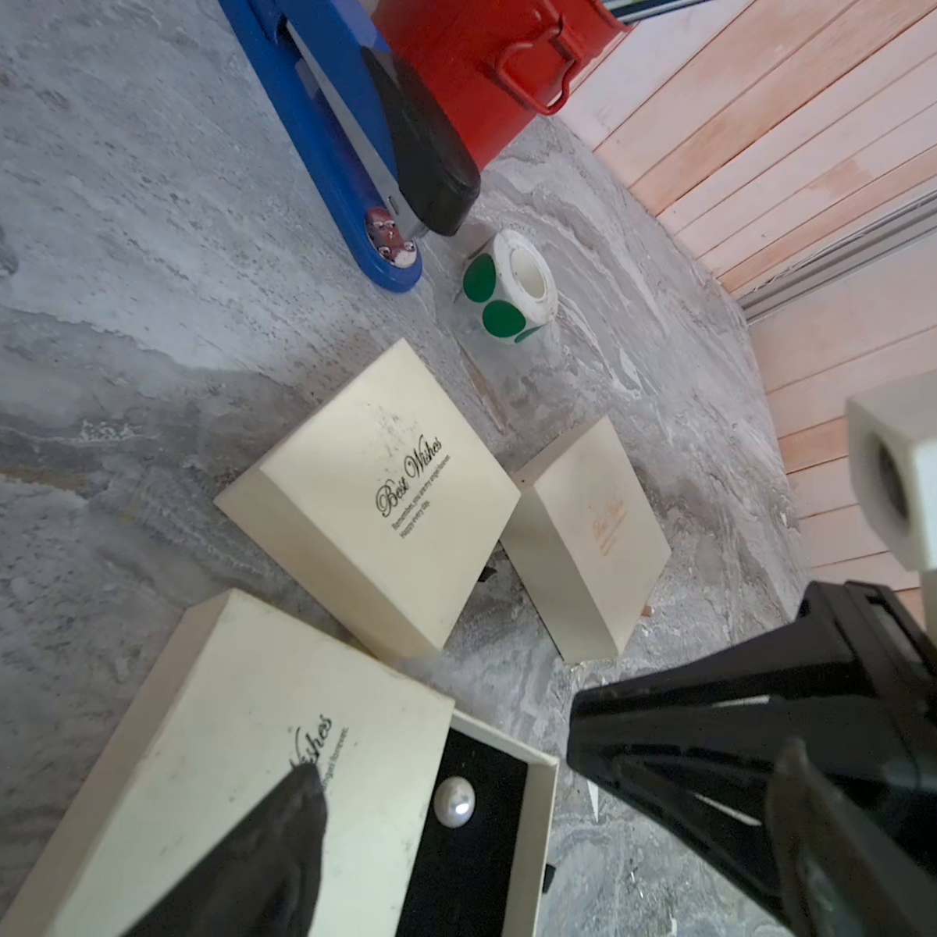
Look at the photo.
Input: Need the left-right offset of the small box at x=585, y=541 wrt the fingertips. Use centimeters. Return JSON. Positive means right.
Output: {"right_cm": 1.8}
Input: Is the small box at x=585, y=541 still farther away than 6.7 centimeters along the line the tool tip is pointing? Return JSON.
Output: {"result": true}
